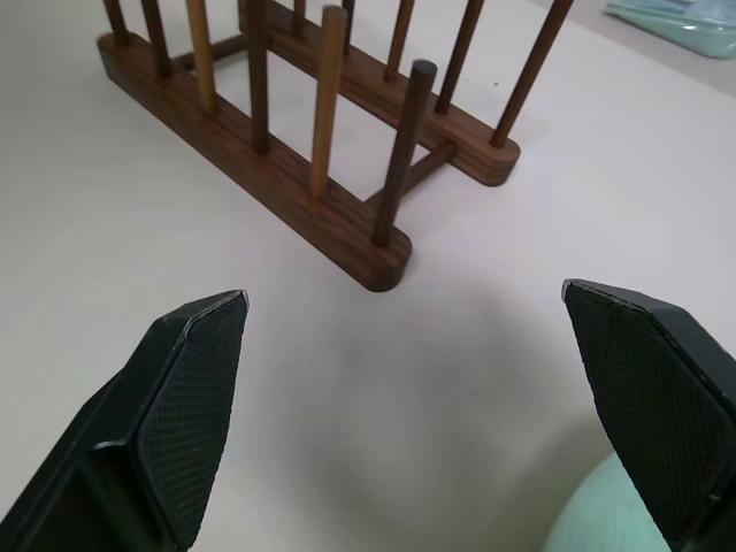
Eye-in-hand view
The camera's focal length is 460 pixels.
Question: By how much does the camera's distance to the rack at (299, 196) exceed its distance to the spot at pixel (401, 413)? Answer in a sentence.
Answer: That's about 36 mm.

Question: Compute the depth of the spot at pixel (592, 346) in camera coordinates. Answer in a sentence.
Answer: It's roughly 91 mm from the lens.

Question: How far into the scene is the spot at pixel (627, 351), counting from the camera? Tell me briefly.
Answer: Around 79 mm.

